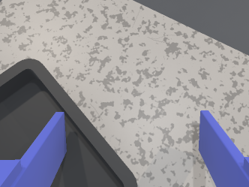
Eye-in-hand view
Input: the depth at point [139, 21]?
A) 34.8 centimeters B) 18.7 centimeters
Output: B
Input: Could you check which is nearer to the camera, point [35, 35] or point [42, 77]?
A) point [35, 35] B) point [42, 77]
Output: B
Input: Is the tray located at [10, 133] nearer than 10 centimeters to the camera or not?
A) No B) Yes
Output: A
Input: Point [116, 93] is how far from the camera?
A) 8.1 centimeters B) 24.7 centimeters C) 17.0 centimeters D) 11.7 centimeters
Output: C
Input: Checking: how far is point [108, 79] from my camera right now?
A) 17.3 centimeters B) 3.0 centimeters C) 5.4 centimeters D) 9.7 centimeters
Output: A
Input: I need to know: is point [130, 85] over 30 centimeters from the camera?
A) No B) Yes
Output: A
